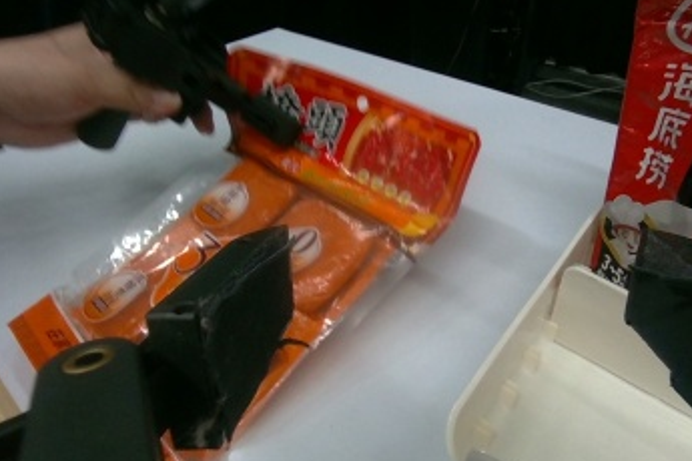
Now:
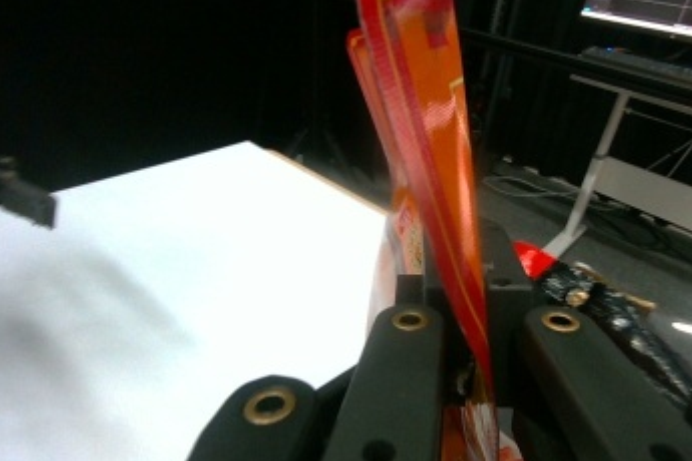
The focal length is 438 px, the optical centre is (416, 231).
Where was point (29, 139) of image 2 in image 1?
hidden
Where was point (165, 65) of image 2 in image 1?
out of view
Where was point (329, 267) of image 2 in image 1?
hidden
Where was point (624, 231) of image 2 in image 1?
hidden
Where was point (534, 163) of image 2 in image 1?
[580, 62]
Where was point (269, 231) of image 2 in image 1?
hidden
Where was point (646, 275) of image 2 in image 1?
out of view
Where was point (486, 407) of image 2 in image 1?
moved
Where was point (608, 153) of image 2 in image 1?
hidden
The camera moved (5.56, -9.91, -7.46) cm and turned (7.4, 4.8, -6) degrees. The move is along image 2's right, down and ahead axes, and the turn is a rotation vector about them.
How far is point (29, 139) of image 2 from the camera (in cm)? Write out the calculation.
In image 1: hidden, so can't triangulate
Depth ≈ 104.6 cm
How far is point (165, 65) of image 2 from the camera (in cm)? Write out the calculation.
In image 1: out of view, so can't triangulate
Depth ≈ 125.0 cm
